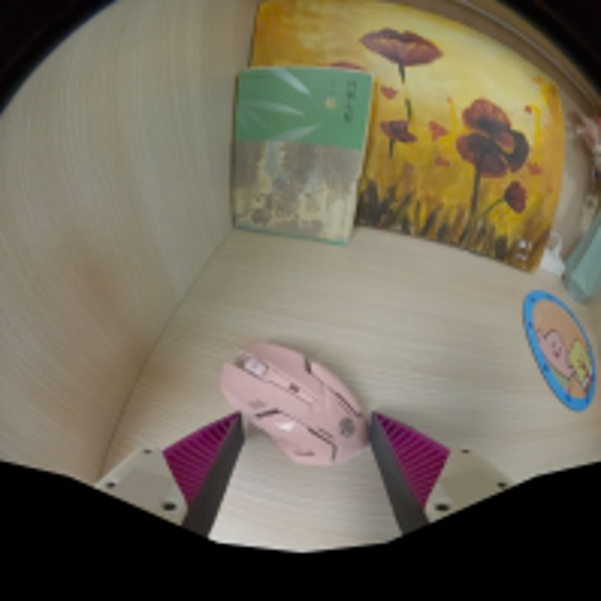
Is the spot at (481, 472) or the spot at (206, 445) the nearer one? The spot at (481, 472).
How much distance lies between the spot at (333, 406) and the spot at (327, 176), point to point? 25.6 centimeters.
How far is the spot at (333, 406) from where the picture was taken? 16.6 centimeters.
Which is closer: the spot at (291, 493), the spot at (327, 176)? The spot at (291, 493).
